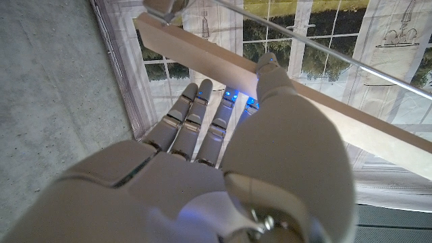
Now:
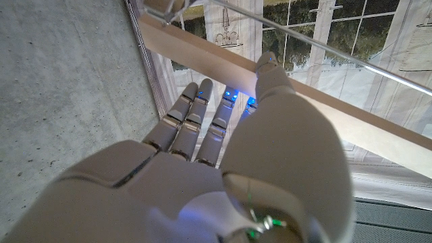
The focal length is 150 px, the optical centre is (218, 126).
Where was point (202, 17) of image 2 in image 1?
[180, 26]
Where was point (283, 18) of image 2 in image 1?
[263, 32]
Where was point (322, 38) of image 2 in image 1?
[298, 53]
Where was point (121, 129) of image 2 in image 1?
[85, 148]
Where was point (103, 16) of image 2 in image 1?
[63, 17]
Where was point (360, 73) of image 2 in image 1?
[333, 87]
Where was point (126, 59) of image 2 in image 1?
[92, 66]
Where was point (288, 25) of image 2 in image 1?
[267, 39]
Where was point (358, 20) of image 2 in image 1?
[329, 39]
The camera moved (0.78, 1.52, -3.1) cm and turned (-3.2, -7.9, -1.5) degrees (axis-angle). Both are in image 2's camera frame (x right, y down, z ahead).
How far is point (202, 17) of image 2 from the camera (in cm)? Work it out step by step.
Match in image 1: (180, 26)
Lens distortion: small, but non-square pixels can throw off triangulation
Depth: about 51.1 cm
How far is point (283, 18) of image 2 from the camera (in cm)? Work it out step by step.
Match in image 1: (263, 32)
Lens distortion: small, but non-square pixels can throw off triangulation
Depth: about 46.1 cm
